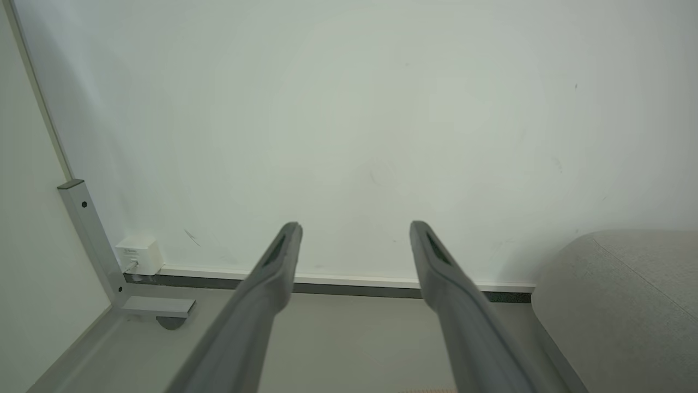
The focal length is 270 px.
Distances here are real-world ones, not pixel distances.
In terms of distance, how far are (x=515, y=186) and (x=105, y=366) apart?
3.366 ft

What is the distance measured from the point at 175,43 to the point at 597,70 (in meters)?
0.855

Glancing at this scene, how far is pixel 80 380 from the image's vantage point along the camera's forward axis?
52.3 cm

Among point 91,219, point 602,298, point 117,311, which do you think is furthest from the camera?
point 117,311

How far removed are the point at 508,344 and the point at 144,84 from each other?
0.735m

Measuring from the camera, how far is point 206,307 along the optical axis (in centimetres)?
71.8

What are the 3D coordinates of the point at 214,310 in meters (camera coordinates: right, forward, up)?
(-0.365, 0.712, -0.279)

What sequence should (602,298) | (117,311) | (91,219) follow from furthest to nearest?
(117,311) > (91,219) > (602,298)

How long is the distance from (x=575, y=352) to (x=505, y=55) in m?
0.601

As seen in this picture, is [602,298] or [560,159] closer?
[602,298]

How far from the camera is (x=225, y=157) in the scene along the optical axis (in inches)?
24.08

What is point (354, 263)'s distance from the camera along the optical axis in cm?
74.3

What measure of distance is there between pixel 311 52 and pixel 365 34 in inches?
4.28

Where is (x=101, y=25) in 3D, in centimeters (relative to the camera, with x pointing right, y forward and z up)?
(-49.3, 49.7, 36.4)

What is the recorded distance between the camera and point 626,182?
0.620m

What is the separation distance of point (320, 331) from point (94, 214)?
0.569 m

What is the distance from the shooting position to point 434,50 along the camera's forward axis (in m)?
0.511

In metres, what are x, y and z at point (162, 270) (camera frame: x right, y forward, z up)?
(-0.527, 0.738, -0.177)

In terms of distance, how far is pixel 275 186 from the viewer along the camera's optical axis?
0.643m

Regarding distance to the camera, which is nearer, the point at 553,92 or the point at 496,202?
the point at 553,92

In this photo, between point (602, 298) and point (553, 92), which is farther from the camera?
point (553, 92)

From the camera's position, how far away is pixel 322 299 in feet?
2.535

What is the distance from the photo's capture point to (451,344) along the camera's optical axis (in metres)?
0.070
